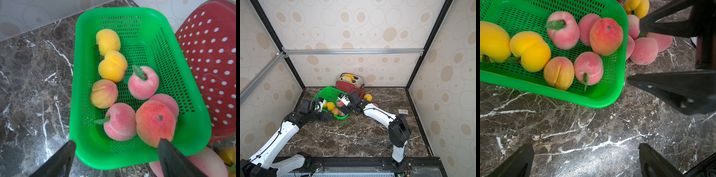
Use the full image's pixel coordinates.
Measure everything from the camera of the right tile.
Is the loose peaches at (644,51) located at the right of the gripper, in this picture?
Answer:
yes
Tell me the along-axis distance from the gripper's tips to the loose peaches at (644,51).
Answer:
257 mm
